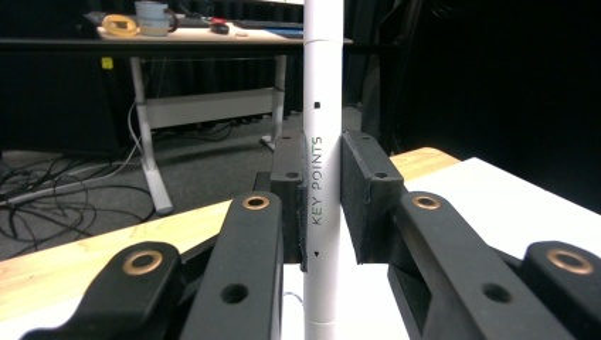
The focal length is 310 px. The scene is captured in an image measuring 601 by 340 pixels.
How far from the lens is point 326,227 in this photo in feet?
0.38

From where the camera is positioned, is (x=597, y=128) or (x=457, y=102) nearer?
(x=597, y=128)

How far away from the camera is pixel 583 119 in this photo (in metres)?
0.74

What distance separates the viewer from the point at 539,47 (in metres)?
0.82

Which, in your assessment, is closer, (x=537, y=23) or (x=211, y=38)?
(x=537, y=23)

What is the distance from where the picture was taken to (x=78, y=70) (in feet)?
4.47

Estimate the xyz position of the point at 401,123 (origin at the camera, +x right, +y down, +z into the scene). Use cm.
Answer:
(48.1, -22.0, 146.2)

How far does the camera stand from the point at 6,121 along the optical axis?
4.681 ft

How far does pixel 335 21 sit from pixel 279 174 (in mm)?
64

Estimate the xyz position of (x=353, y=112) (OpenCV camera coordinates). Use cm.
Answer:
(46.7, -50.8, 271.5)

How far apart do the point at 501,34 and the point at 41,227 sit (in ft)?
6.06

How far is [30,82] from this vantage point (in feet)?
4.48

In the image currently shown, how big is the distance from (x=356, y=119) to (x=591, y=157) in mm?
1862

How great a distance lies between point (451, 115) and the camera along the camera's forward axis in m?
1.15

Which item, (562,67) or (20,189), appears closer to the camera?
(562,67)

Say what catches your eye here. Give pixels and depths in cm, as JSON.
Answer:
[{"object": "pen", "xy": [322, 176], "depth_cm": 11.2}]

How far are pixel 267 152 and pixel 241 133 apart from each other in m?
0.33

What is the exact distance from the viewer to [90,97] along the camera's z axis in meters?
1.42
